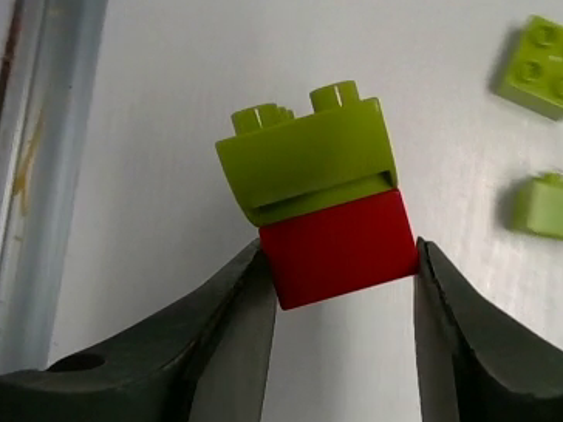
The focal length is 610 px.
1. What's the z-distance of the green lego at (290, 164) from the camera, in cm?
12.7 cm
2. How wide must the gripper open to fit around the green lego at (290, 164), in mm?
20 mm
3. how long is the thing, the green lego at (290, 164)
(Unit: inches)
1.4 in
